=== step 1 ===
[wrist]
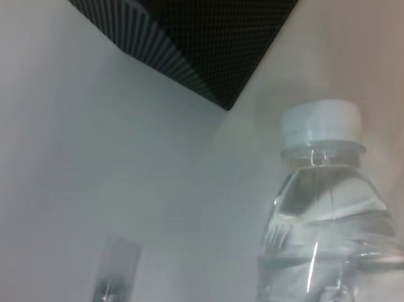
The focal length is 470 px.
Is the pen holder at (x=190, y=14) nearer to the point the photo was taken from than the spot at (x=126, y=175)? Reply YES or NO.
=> YES
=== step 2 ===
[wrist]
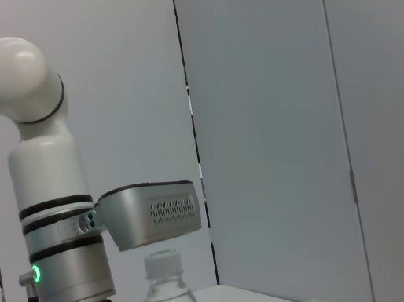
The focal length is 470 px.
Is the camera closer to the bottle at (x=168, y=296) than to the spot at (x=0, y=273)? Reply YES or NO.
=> YES
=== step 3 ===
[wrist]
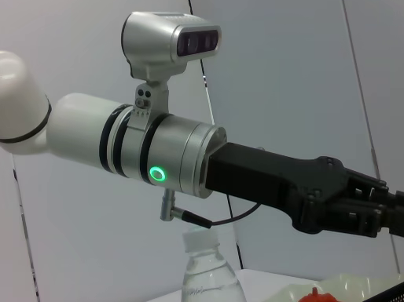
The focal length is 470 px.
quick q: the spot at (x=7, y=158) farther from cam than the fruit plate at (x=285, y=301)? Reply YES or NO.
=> YES
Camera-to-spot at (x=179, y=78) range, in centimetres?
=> about 100.3 cm
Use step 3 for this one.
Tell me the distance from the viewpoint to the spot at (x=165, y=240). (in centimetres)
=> about 95.7 cm
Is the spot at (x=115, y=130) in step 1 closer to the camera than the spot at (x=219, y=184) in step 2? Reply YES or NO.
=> YES
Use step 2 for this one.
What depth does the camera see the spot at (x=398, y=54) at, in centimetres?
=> about 57.6 cm
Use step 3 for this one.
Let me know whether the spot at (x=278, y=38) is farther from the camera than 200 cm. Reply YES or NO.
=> NO
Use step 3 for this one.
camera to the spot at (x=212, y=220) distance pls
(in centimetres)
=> about 100.6 cm
